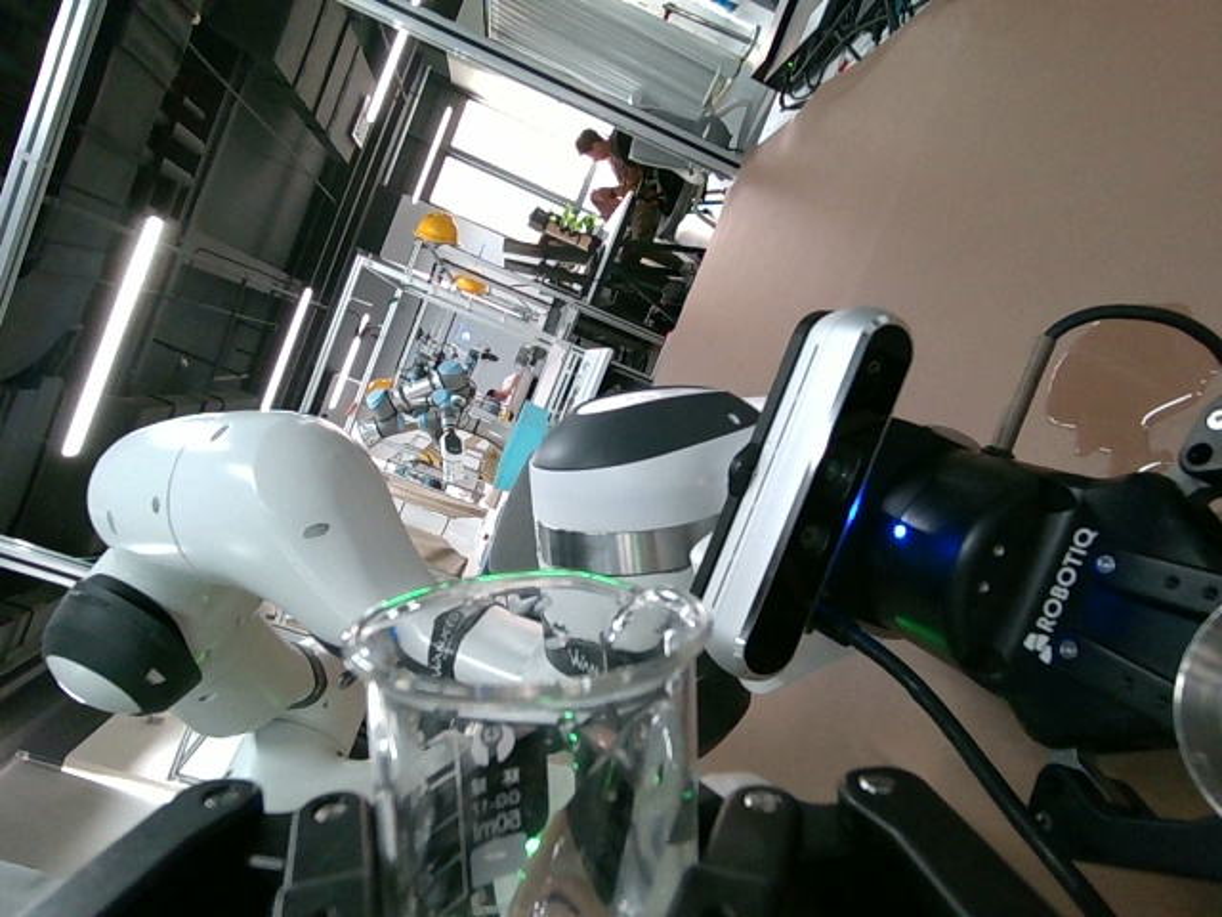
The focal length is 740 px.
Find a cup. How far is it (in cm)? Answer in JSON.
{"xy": [531, 696], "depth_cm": 9.4}
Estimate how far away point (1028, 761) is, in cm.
32.4
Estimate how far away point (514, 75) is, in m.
1.335
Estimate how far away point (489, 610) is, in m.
0.126
